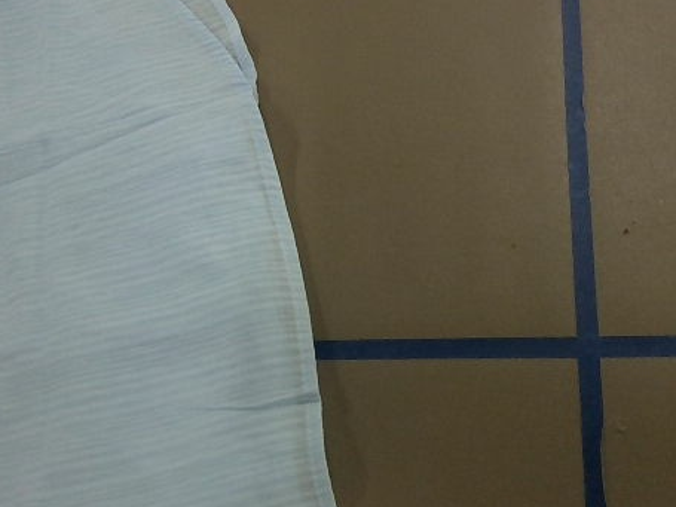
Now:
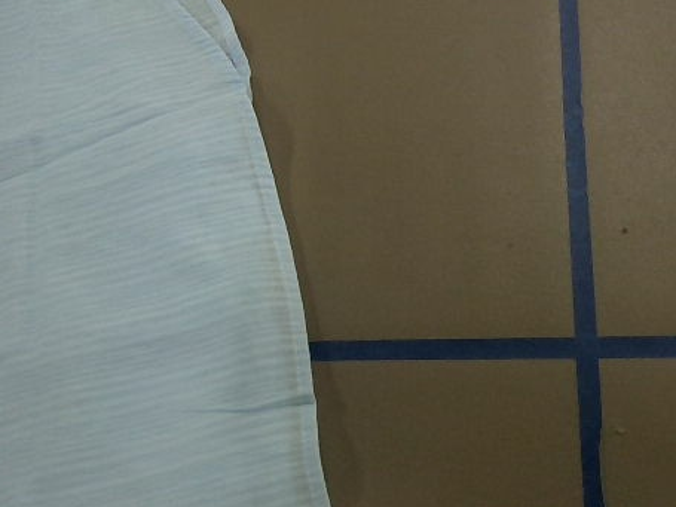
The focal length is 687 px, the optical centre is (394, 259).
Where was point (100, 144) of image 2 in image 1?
[108, 146]
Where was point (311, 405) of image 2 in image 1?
[316, 403]
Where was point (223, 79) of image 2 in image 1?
[230, 81]
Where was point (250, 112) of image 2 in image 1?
[256, 114]
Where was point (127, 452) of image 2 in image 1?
[134, 449]
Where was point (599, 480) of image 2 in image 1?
[600, 478]
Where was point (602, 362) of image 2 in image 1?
[603, 361]
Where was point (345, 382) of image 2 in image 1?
[350, 381]
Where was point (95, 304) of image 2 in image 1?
[104, 303]
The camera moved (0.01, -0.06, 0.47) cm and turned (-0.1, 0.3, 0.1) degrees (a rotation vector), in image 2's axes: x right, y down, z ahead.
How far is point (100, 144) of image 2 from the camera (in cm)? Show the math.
In image 1: (108, 146)
Lens distortion: small
Corrected for the turn = (108, 146) rotated by (0.1, -0.3, -0.1) degrees = (103, 145)
Disparity in x = 103 − 100 = 3 px, too small to triangulate
Depth ≈ 41.4 cm
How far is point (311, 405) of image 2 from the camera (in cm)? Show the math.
In image 1: (316, 403)
Lens distortion: small
Corrected for the turn = (316, 403) rotated by (0.1, -0.3, -0.1) degrees = (313, 402)
Disparity in y = 402 − 405 = -3 px, too small to triangulate
Depth ≈ 32.6 cm
